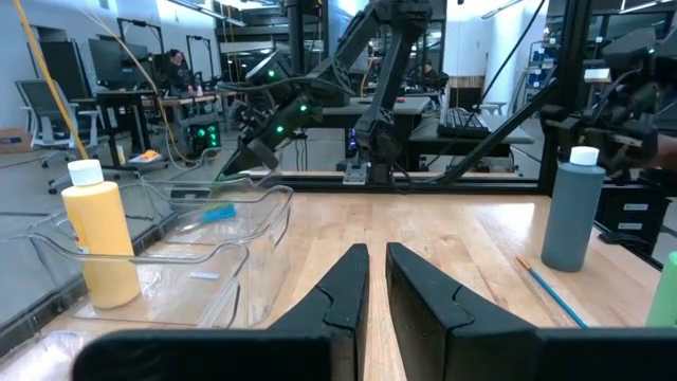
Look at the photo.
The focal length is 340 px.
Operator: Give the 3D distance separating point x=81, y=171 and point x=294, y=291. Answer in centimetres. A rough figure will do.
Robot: Looks like 27 centimetres.
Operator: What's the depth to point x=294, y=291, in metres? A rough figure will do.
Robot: Approximately 0.42 metres.
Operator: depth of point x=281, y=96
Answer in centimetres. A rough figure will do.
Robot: Maybe 61 centimetres.
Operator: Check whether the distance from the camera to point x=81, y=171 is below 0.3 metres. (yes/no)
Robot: No
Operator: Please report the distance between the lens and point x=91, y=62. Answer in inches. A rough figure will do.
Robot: 149 inches.
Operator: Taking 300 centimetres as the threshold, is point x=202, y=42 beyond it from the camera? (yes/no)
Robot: Yes
